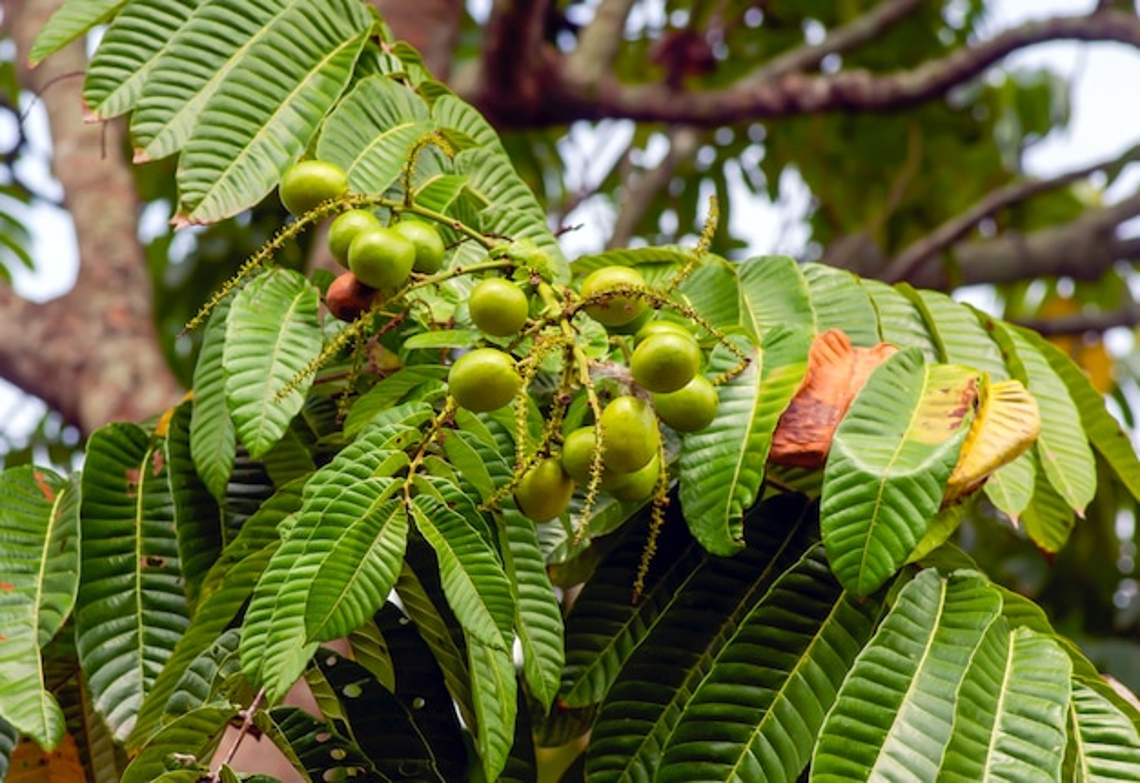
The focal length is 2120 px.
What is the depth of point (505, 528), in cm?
94.5
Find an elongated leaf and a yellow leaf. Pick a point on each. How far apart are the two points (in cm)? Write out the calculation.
Elongated leaf: pixel (126, 574), depth ≈ 105.6 cm
Yellow leaf: pixel (995, 436), depth ≈ 97.6 cm
Gap in the image plane ≈ 42.3 cm
Depth gap = 105.6 − 97.6 = 8.0 cm
Distance = √(gap in the image plane² + depth gap²) = √(42.3² + 8.0²) = 43.0 cm
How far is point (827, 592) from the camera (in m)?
0.96
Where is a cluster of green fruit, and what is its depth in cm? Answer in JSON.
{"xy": [496, 368], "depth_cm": 89.9}
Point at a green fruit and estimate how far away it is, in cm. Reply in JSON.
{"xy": [483, 379], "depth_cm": 90.1}
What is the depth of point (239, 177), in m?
1.05
